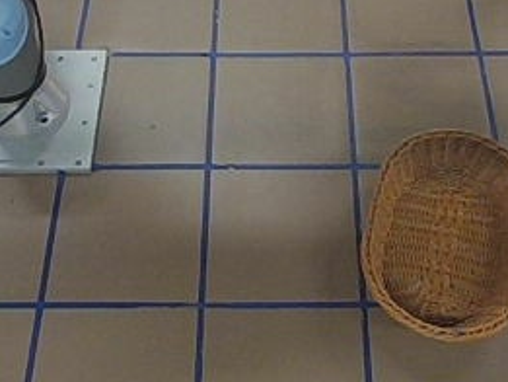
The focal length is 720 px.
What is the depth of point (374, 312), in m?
1.051
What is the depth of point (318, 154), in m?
1.190
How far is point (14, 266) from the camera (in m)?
1.095
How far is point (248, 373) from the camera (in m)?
1.014
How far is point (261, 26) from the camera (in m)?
1.333
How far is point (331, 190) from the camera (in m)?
1.159
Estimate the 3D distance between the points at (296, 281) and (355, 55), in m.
0.455
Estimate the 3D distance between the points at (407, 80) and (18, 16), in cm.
64.9
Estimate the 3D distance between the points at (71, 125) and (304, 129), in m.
0.393
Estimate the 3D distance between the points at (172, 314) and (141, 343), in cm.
6.1
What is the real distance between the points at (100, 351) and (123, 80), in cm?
49.1
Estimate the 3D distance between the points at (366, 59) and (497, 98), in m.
0.238
